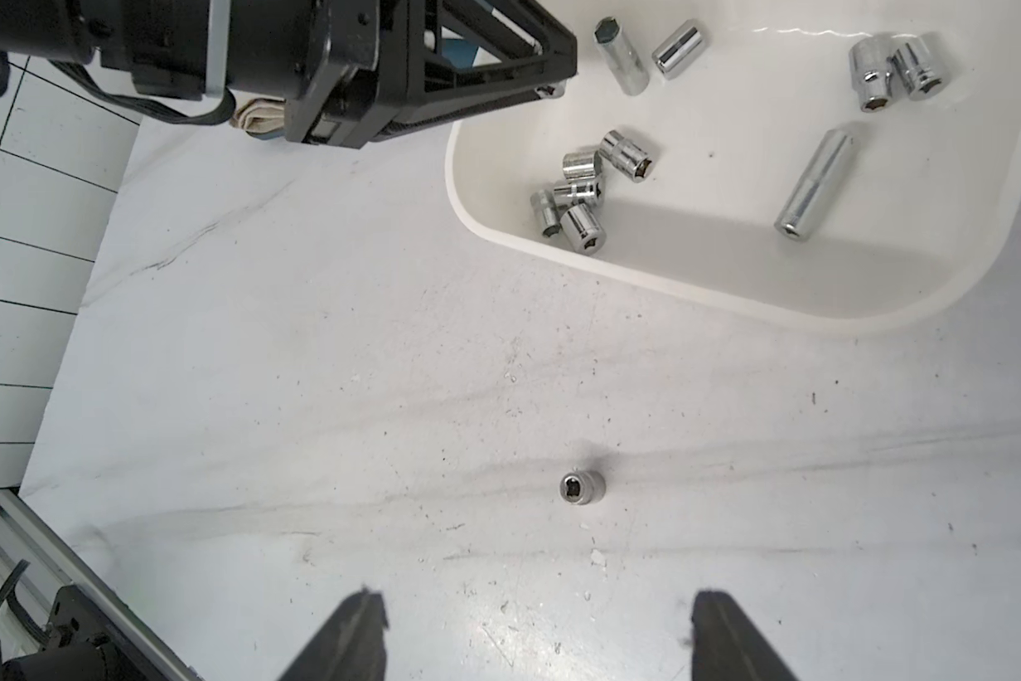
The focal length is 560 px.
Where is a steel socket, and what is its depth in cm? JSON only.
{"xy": [611, 36], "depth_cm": 29.2}
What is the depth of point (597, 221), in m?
0.32
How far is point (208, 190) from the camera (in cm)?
54.0
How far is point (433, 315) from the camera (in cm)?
37.2
